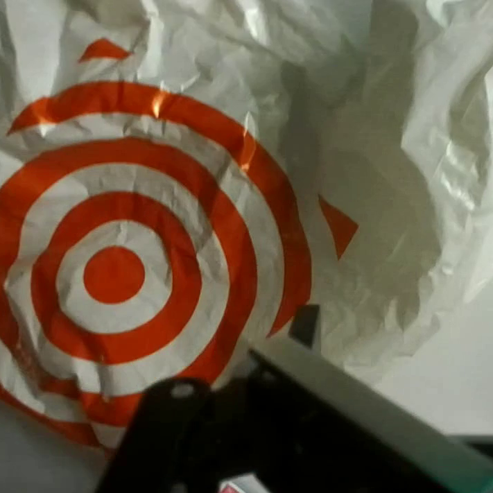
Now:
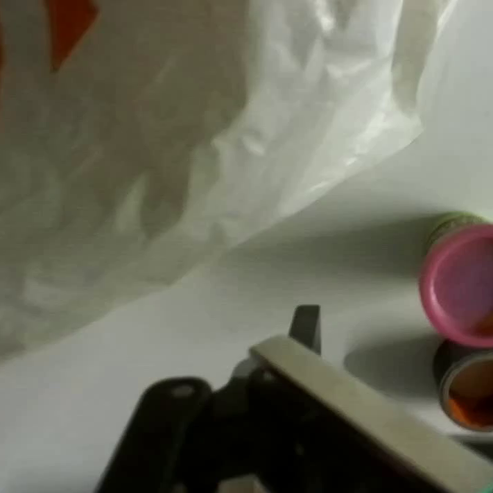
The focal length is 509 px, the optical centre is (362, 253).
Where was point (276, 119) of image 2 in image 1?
[455, 255]
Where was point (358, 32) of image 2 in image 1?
[486, 204]
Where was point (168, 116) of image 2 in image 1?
[402, 267]
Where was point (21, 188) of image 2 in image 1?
[334, 319]
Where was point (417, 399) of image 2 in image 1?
out of view
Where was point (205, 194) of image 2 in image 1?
[427, 301]
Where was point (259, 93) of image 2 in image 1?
[446, 245]
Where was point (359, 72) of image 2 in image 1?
[490, 220]
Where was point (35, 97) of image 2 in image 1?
[332, 273]
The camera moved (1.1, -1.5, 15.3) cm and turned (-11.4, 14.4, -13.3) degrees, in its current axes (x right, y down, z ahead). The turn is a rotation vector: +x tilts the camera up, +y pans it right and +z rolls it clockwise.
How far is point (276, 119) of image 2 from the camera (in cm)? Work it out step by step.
Match in image 1: (455, 255)
Lens distortion: small
Without the rotation = (455, 255) rotated by (11.4, -14.4, 13.3) degrees = (336, 160)
Parallax in x = 336 - 276 = 60 px
Pixels from centre = 336 - 362 = -26 px
Depth = (focal length · move right - pixels from centre · move ahead) / parallax = (509 · 1.1 - (-26) · 15.3) / 60 = (559.9 - (-397.8)) / 60 = 957.7 / 60 = 16.0 cm
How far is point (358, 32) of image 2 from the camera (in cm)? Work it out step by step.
Match in image 1: (486, 204)
Lens distortion: small
Without the rotation = (486, 204) rotated by (11.4, -14.4, 13.3) degrees = (378, 118)
Parallax in y = 118 - 32 = 86 px
Pixels from centre = 118 - 253 = -135 px
Depth = (focal length · move down - pixels from centre · move ahead) / parallax = (509 · (-1.5) - (-135) · 15.3) / 86 = (-763.5 - (-2065.5)) / 86 = 1302 / 86 = 15.1 cm
